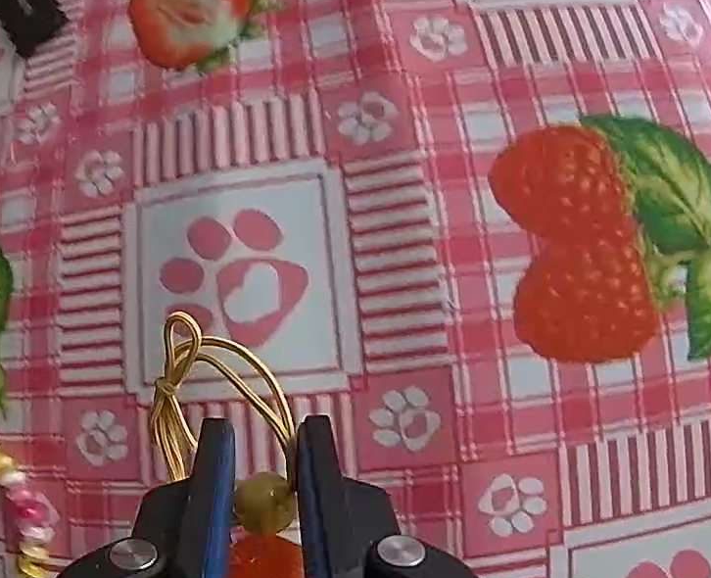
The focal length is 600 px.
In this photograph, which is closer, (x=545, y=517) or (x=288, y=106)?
(x=545, y=517)

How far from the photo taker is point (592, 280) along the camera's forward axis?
0.571 feet

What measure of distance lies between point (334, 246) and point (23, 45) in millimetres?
166

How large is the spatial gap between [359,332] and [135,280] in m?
0.076

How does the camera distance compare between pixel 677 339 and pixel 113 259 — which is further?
pixel 113 259

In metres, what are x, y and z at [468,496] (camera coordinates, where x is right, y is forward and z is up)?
(0.034, 0.164, -0.059)

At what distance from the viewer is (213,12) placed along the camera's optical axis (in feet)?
0.684

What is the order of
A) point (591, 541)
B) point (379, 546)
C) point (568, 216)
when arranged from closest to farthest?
point (379, 546) < point (591, 541) < point (568, 216)

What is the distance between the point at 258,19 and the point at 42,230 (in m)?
0.112

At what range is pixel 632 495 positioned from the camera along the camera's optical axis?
0.525 ft

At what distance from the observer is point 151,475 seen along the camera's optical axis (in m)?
0.175

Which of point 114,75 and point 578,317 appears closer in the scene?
point 578,317

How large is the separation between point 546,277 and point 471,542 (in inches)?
3.16

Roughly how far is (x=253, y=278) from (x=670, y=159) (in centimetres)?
14.4

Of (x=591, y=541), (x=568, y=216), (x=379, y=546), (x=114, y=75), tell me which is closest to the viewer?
(x=379, y=546)

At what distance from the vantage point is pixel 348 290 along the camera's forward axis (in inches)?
7.14

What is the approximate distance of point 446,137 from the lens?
187mm

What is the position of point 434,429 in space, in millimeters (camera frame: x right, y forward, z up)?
(23, 170, -40)

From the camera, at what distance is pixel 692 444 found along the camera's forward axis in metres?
0.161

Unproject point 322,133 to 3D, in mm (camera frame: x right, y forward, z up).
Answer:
(-10, 194, 51)

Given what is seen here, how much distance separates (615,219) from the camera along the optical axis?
177mm

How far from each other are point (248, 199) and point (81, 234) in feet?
0.205

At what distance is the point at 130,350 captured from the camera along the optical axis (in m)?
0.185
